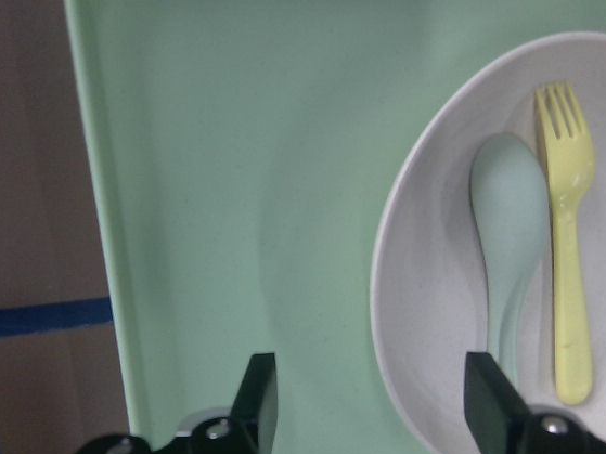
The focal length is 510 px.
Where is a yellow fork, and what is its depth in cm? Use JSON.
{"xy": [566, 148], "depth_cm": 21.6}
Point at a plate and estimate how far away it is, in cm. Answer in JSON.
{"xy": [428, 297], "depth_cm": 22.3}
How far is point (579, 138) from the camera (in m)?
0.216
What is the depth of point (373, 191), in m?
0.211
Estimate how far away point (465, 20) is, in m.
0.213
